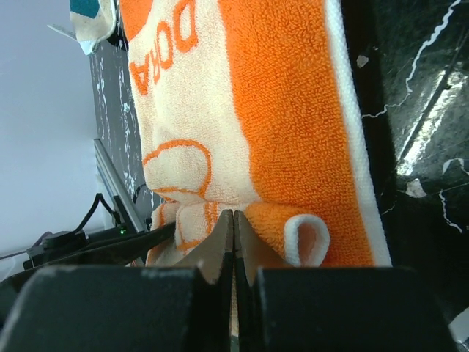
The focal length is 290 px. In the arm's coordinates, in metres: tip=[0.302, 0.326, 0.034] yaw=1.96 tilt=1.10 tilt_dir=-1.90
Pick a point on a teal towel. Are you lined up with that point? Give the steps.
Teal towel: at (91, 11)
Spot straight below the gripper: (237, 215)
Error right in the image ≈ -0.326 m
Error up in the image ≈ 0.177 m
Image right, in the arm's axes = (cos(yaw), sin(yaw)) = (cos(1.96), sin(1.96)) = (-0.379, 0.925)
Image up, in the arm's axes = (-sin(yaw), cos(yaw)) = (-0.925, -0.379)
Move = error right · image right + error up · image up = -0.326 · (-0.379, 0.925) + 0.177 · (-0.925, -0.379) = (-0.040, -0.369) m
Goal = tip + move = (0.302, 0.326) + (-0.040, -0.369) = (0.262, -0.043) m
Length of the move = √((-0.040)² + (-0.369)²) = 0.371 m
Lined up (within 0.02 m)? 0.371 ≥ 0.02, so no
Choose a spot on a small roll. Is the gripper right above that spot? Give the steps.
Small roll: at (300, 234)
Spot straight below the gripper: (237, 215)
Error right in the image ≈ 0.044 m
Error up in the image ≈ 0.006 m, after correcting for the viewing angle (in raw pixels, the point is below the landing spot)
Image right, in the arm's axes = (cos(yaw), sin(yaw)) = (cos(1.96), sin(1.96)) = (-0.379, 0.925)
Image up, in the arm's axes = (-sin(yaw), cos(yaw)) = (-0.925, -0.379)
Move = error right · image right + error up · image up = 0.044 · (-0.379, 0.925) + 0.006 · (-0.925, -0.379) = (-0.022, 0.038) m
Goal = tip + move = (0.302, 0.326) + (-0.022, 0.038) = (0.280, 0.364) m
Length of the move = √((-0.022)² + 0.038²) = 0.044 m
Lined up (within 0.02 m)? 0.044 ≥ 0.02, so no
